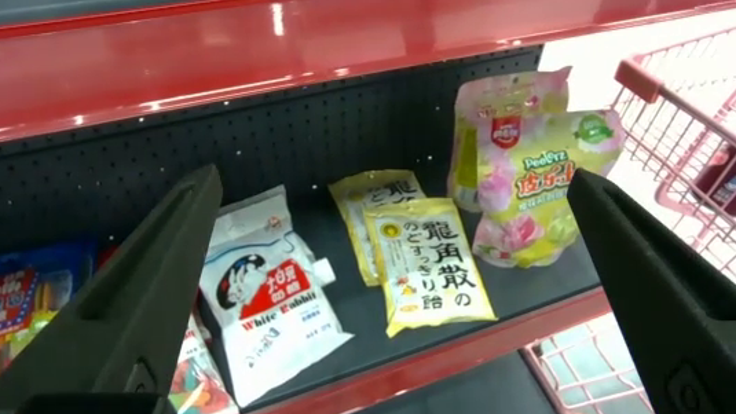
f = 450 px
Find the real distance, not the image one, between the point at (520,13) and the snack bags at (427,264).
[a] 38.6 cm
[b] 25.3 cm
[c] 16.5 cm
[a] 38.6 cm
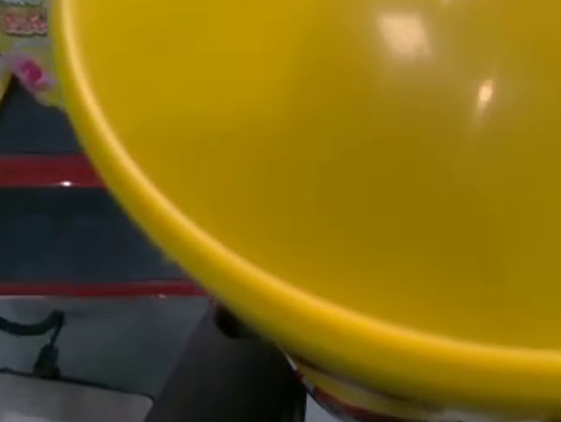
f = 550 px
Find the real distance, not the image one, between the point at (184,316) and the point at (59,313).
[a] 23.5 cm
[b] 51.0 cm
[a] 23.5 cm
